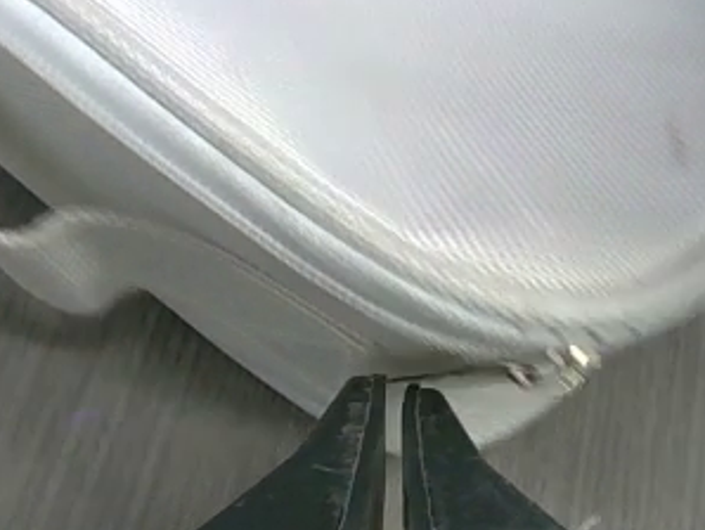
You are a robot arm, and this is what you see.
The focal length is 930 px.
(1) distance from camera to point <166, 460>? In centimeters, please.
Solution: 19.8 cm
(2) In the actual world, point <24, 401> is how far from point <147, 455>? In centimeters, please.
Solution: 2.9 cm
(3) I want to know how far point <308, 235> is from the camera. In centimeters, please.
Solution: 12.2 cm
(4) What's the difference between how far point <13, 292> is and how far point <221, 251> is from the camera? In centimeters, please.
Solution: 7.1 cm
